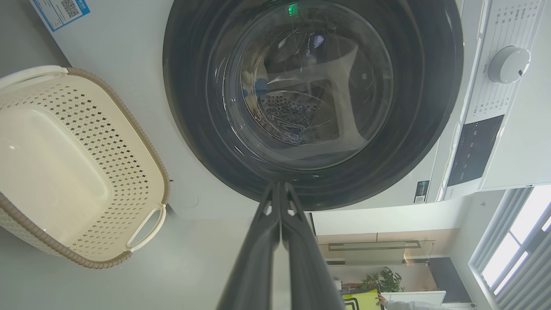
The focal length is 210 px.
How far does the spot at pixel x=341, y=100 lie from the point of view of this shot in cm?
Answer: Depth: 40.1 cm.
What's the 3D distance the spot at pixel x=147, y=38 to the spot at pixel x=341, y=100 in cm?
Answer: About 35.7 cm apart.
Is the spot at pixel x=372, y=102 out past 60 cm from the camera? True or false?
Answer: False.
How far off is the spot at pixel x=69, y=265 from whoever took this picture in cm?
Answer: I'd estimate 39.4 cm.
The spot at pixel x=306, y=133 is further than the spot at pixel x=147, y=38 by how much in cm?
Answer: It's 10.8 cm deeper.
